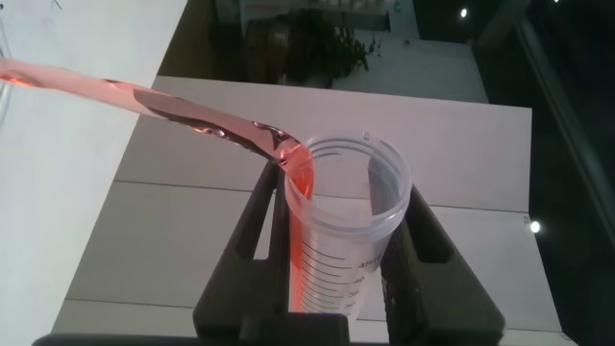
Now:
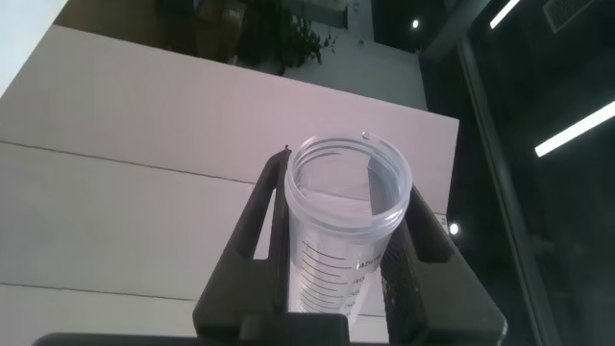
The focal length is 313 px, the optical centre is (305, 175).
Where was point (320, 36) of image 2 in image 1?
[364, 42]
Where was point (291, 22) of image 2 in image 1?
[334, 34]
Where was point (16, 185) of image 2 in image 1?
[117, 216]
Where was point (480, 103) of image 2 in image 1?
[551, 85]
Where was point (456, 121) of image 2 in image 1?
[528, 110]
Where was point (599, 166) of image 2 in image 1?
out of view
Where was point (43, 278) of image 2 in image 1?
[144, 297]
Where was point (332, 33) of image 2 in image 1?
[375, 37]
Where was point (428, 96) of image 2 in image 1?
[487, 87]
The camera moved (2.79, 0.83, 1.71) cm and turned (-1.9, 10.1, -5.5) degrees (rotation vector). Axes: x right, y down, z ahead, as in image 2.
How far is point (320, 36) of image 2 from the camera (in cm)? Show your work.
Same point in image 1: (364, 42)
Lens distortion: small
With the camera's turn undone = (364, 42) rotated by (1.9, -10.1, 5.5) degrees = (321, 36)
Shift in x = 321 - 320 = 1 px, too small to triangulate
Estimated depth ≈ 455.9 cm
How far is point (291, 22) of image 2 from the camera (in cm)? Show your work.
Same point in image 1: (334, 34)
Lens distortion: small
With the camera's turn undone = (334, 34) rotated by (1.9, -10.1, 5.5) degrees = (293, 23)
Shift in x = 293 - 291 = 2 px, too small to triangulate
Estimated depth ≈ 401.5 cm
